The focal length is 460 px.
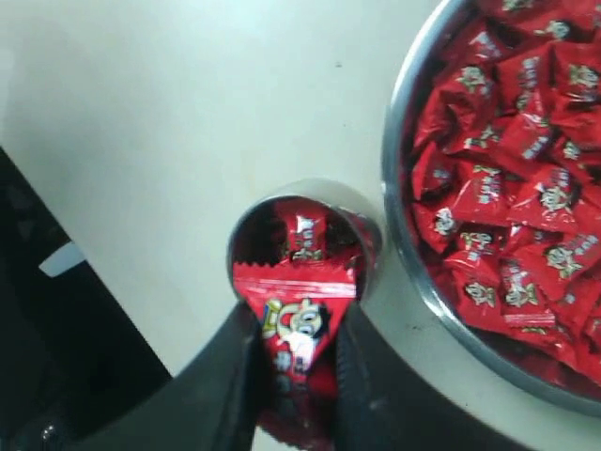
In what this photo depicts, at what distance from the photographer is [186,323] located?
1.031ft

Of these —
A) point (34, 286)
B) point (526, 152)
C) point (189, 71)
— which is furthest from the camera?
point (34, 286)

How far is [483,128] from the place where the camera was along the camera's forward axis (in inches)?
9.34

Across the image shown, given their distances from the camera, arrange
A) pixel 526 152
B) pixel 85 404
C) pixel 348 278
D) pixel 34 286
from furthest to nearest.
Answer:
pixel 34 286, pixel 85 404, pixel 526 152, pixel 348 278

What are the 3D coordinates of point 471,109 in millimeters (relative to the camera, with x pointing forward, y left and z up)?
(227, -84, 47)

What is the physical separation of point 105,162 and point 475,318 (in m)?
0.252

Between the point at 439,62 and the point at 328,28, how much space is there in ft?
0.241

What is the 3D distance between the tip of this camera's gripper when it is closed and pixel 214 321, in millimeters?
202

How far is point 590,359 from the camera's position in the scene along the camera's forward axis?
23.2 centimetres

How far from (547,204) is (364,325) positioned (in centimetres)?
16.9

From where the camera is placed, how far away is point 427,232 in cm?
24.4

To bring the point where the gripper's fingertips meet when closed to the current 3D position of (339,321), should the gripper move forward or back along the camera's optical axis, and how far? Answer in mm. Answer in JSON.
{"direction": "back", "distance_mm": 20}

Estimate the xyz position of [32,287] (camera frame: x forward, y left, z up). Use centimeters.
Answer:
(43.4, 24.7, -7.5)

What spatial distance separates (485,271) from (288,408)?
0.171 metres

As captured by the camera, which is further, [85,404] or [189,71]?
[85,404]

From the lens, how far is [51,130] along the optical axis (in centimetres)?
32.8

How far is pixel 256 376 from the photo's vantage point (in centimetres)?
7.9

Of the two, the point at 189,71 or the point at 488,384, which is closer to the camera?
the point at 488,384

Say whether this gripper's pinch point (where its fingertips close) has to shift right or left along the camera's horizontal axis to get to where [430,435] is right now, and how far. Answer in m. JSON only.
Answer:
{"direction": "right", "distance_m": 0.018}

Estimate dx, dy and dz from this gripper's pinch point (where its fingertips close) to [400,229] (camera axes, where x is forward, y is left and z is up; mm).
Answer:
(112, -52, 20)

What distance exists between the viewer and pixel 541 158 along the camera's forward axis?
23.4 cm

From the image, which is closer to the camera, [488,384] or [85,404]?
[488,384]

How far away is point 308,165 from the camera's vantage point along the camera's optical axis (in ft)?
0.922

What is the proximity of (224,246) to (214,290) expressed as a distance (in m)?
0.031

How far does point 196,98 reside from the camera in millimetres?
296

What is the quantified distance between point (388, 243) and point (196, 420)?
0.696 ft

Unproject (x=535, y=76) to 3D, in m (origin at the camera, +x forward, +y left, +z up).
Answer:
(0.227, -0.115, 0.063)
